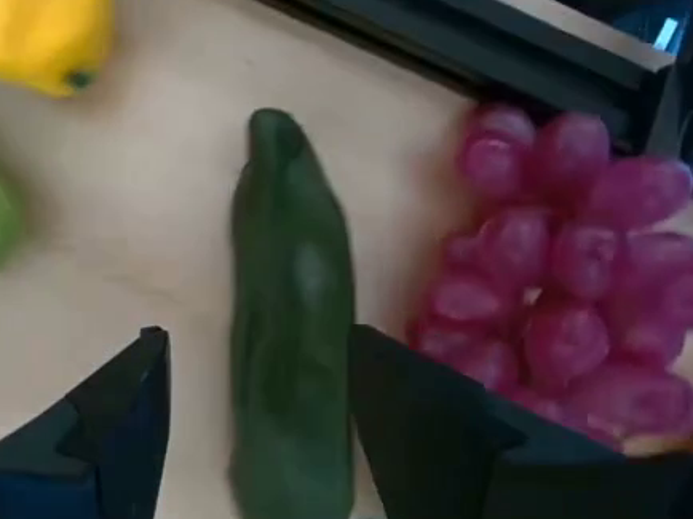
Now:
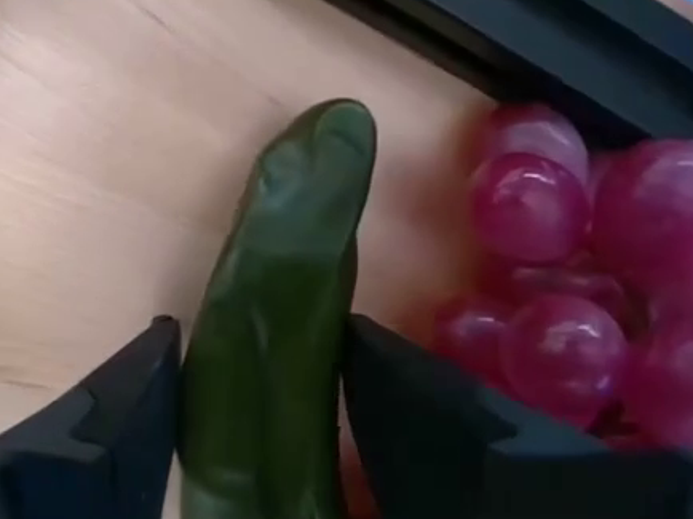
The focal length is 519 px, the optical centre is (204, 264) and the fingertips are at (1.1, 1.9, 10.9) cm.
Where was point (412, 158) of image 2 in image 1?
[427, 143]
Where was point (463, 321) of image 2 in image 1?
[460, 241]
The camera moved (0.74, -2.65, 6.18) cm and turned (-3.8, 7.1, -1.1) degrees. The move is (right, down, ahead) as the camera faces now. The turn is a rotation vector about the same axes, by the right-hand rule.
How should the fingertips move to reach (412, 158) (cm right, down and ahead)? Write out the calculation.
Match in image 1: (427, 143)
Lens distortion: small
Without the rotation = (427, 143) rotated by (3.8, -7.1, 1.1) degrees = (360, 116)
Shift in x = 360 - 412 = -52 px
Pixels from centre = 360 - 204 = 156 px
Depth = (focal length × move right - pixels from centre × move ahead) / shift = (519 × 0.74 - 156 × 6.18) / (-52) = (384.06 - 964.08) / (-52) = -580.02 / (-52) = 11.2 cm
Right of the camera = (x - centre x) × depth / focal length = (412 - 204) × 11.2 / 519 = 4.5 cm
Down from the camera = (y - centre y) × depth / focal length = (158 - 264) × 11.2 / 519 = -2.3 cm
From the fingertips = (right, down, depth) - fingertips = (4.5, -2.3, 11.2) - (1.1, 1.9, 10.9) = (3.4, -4.2, 0.3) cm
Between the fingers? no
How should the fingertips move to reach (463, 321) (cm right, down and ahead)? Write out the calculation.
Match in image 1: (460, 241)
Lens distortion: small
Without the rotation = (460, 241) rotated by (3.8, -7.1, 1.1) degrees = (386, 212)
Shift in y = 212 - 321 = -109 px
Pixels from centre = 212 - 264 = -52 px
Depth = (focal length × move down - pixels from centre × move ahead) / shift = (519 × (-2.65) - (-52) × 6.18) / (-109) = (-1375.35 - (-321.36)) / (-109) = -1053.99 / (-109) = 9.7 cm
Right of the camera = (x - centre x) × depth / focal length = (463 - 204) × 9.7 / 519 = 4.8 cm
Down from the camera = (y - centre y) × depth / focal length = (321 - 264) × 9.7 / 519 = 1.1 cm
From the fingertips = (right, down, depth) - fingertips = (4.8, 1.1, 9.7) - (1.1, 1.9, 10.9) = (3.7, -0.8, -1.2) cm
Between the fingers? maybe
